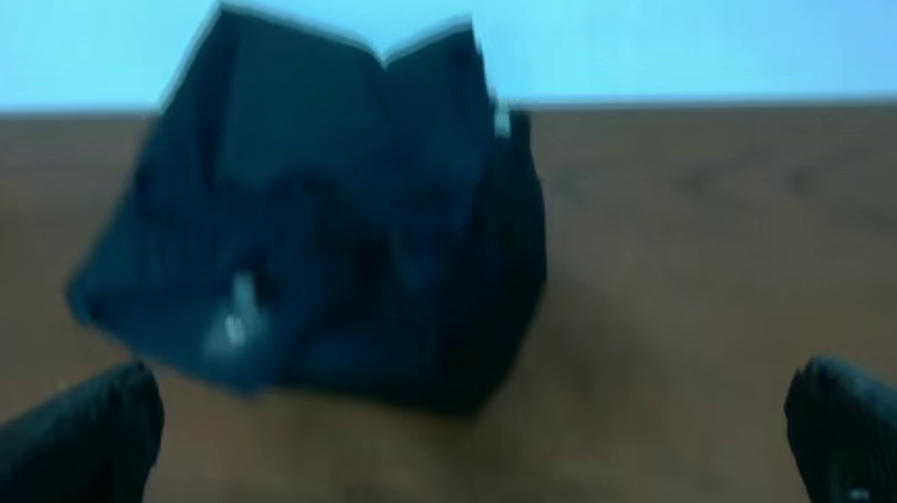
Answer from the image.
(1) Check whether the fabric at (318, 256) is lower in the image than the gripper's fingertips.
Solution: no
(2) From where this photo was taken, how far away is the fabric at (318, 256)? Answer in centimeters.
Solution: 42.3cm
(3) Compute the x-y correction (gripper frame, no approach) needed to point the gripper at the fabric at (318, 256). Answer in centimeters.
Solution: left: 10.0cm; down: 17.0cm
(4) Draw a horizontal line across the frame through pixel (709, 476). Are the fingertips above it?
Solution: yes
